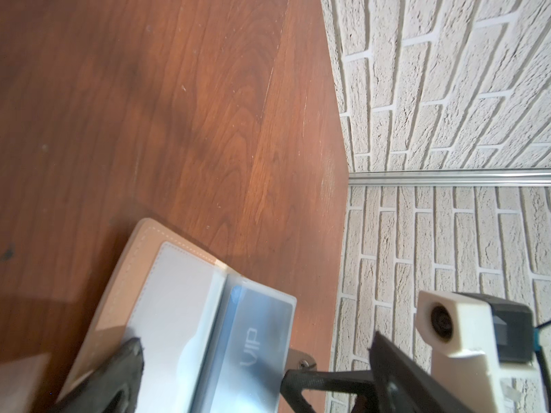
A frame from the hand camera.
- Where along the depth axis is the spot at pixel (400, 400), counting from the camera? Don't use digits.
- eighty-two millimetres
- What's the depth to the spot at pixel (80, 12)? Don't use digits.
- seventy-eight millimetres
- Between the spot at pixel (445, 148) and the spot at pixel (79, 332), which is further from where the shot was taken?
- the spot at pixel (445, 148)
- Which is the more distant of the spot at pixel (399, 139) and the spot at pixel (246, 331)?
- the spot at pixel (399, 139)
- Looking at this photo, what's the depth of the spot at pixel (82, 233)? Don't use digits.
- seventy-nine millimetres
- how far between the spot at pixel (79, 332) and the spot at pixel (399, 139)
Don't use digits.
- seven hundred eight millimetres
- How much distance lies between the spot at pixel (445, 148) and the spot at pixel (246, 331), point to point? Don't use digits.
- six hundred ninety-seven millimetres
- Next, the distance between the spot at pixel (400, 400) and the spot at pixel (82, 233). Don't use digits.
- one hundred twenty-six millimetres
